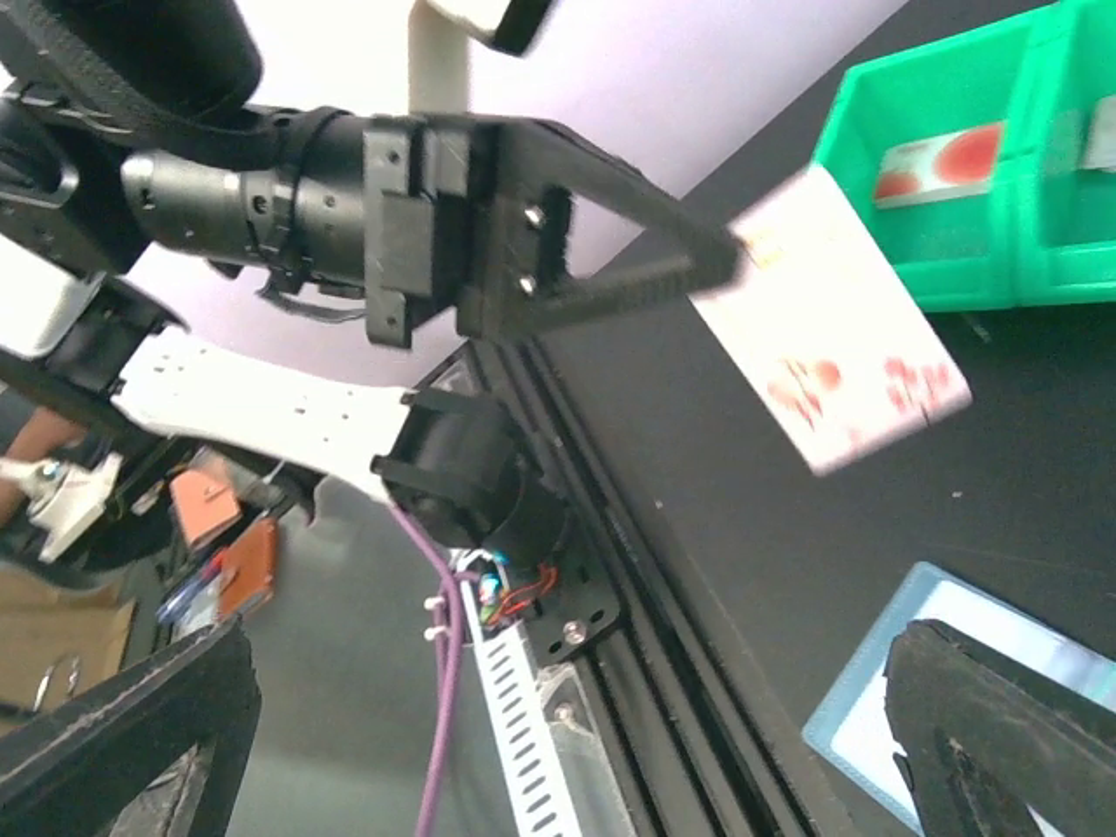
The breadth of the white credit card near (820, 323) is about 0.054 m.
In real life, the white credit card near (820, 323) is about 0.087 m long.
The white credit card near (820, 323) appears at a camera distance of 0.213 m.
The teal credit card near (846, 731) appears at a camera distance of 0.313 m.
